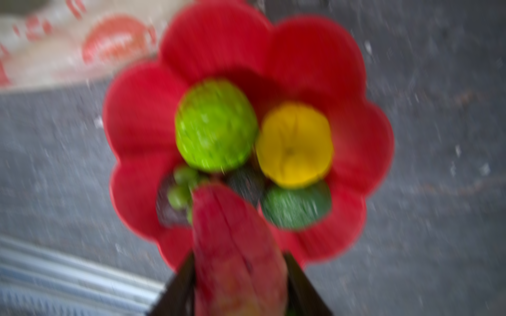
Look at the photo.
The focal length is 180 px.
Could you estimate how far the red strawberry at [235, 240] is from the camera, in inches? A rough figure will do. I'd say 3 inches.
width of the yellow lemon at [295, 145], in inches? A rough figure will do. It's about 2 inches across.
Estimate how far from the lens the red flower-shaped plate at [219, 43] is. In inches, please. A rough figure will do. Depth: 6 inches.
